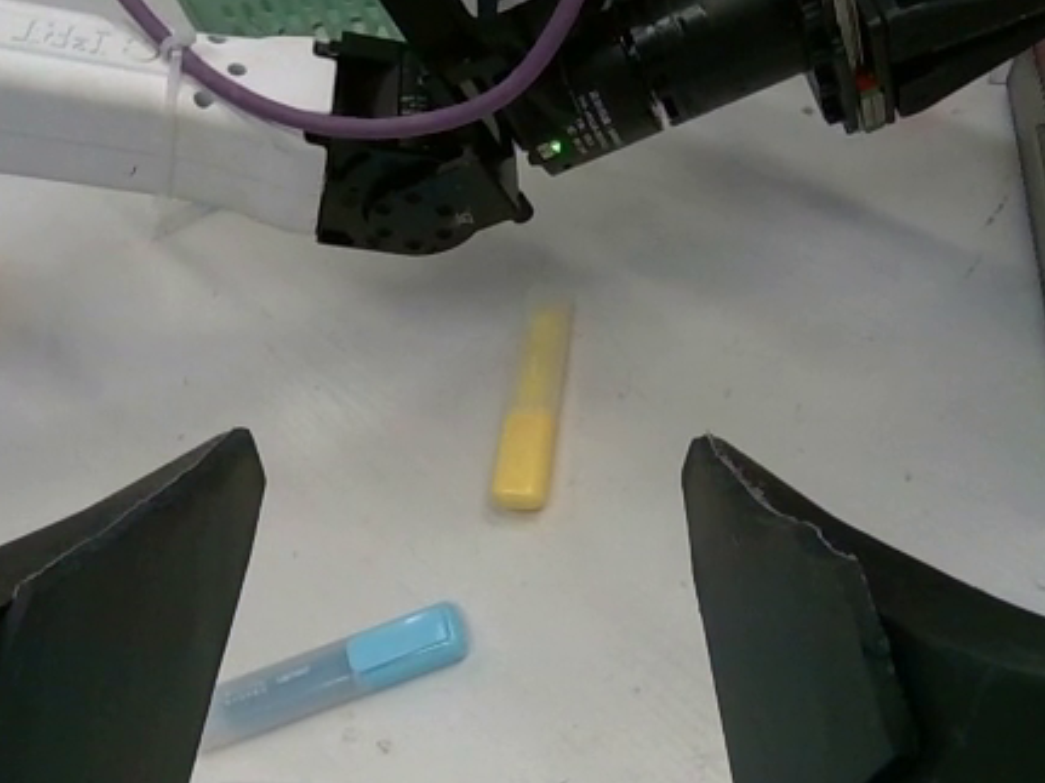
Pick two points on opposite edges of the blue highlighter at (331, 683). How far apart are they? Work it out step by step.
Real span ≈ 2.4 cm
Edges: (319, 647), (339, 704)
Apparent span = √((339 − 319)² + (704 − 647)²) = 60 px
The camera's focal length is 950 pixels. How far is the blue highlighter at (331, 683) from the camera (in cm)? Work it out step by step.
Depth = focal length × real span ÷ apparent span = 950 × 2.4 ÷ 60 = 38.0 cm
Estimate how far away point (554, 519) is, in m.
0.405
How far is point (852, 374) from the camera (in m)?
0.415
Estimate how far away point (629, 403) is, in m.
0.430
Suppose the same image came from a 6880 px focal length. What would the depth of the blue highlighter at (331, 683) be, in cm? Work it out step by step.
Depth = focal length × real span ÷ apparent span = 6880 × 2.4 ÷ 60 = 275.2 cm
